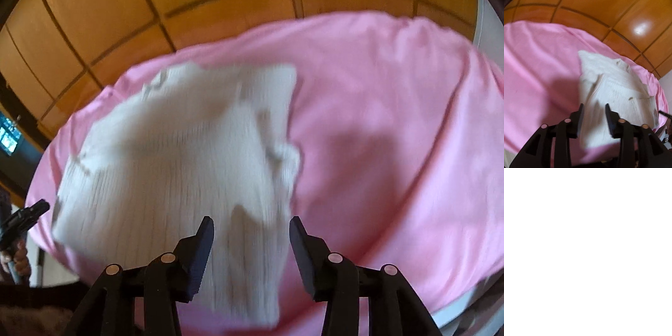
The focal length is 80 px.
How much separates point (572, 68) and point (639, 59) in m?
0.738

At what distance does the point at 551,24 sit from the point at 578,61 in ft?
1.170

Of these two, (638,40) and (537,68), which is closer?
(537,68)

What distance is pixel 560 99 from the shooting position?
169 millimetres

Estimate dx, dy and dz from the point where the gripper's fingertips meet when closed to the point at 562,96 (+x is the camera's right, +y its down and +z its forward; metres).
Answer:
(-0.068, -0.011, 0.047)

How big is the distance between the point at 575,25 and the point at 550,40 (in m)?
0.287

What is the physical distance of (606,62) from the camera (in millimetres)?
341

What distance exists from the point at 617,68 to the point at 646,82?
0.475 m

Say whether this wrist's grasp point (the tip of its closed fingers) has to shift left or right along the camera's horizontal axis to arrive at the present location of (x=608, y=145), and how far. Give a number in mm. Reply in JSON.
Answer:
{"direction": "right", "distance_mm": 37}

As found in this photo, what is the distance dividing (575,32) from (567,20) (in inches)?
5.75

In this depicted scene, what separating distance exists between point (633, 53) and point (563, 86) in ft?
2.279

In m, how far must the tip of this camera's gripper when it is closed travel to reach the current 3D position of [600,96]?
0.091

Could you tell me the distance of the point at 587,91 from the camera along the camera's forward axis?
21.2 centimetres

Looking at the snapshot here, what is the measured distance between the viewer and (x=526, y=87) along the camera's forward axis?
137 mm

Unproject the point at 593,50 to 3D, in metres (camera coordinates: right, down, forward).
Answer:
(0.027, -0.168, 0.375)

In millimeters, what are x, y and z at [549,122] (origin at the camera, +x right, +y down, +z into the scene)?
(-76, 73, 127)

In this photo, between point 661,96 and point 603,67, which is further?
point 661,96

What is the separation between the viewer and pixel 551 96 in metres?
0.162

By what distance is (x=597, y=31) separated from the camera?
47.8cm

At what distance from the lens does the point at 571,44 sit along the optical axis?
31.5 centimetres

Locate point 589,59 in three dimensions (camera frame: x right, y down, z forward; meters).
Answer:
(0.006, -0.095, 0.302)

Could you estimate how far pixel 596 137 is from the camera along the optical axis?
148mm

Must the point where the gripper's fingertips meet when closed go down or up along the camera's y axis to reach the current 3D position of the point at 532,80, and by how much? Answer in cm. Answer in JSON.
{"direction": "up", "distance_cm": 4.9}

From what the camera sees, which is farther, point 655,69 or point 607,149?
point 655,69

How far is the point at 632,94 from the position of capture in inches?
11.44

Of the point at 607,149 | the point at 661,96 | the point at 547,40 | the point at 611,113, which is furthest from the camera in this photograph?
the point at 661,96

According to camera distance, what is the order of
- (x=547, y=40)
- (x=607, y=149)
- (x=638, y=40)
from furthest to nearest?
1. (x=638, y=40)
2. (x=547, y=40)
3. (x=607, y=149)
